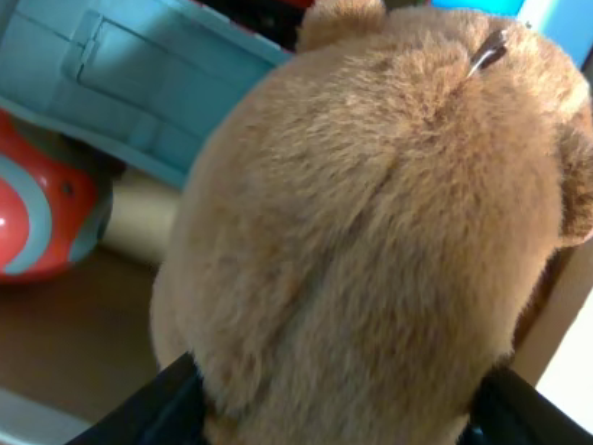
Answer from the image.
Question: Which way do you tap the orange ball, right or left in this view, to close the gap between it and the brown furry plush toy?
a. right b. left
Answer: a

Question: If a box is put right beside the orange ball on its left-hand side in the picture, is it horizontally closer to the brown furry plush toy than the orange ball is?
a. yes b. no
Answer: b

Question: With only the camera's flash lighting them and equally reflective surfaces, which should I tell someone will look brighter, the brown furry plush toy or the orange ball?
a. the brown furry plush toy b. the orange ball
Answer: a

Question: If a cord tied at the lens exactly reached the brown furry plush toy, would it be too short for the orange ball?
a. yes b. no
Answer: a

